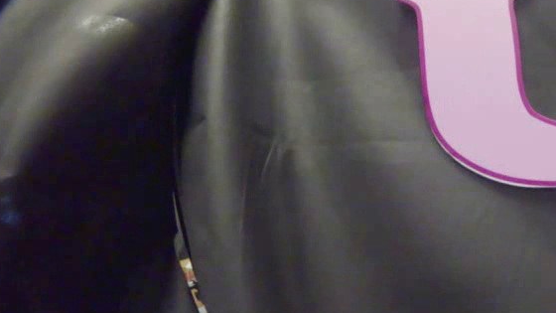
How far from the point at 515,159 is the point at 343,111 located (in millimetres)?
188

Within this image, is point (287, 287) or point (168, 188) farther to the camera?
point (168, 188)

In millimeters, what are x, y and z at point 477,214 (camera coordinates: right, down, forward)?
(191, 62, 267)

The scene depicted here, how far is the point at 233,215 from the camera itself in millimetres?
290

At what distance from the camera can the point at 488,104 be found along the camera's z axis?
26.2 cm

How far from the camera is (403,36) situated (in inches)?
12.52

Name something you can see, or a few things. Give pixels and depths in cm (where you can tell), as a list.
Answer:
- darker side panel (67, 170)
- booth (335, 170): 34.2 cm

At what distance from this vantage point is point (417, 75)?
30.9cm

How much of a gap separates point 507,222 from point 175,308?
1.196ft

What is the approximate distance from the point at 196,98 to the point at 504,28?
31.4 cm

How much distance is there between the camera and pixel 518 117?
24.4 cm

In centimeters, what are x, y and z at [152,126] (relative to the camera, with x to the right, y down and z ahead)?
(-12.9, -3.8, 30.6)

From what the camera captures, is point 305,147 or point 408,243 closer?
point 408,243

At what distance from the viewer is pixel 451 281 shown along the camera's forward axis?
27.4cm

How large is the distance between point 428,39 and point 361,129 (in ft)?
0.434

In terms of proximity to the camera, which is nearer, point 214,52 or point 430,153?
point 430,153

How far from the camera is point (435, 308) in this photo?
281 mm

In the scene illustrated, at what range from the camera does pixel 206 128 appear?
308 mm
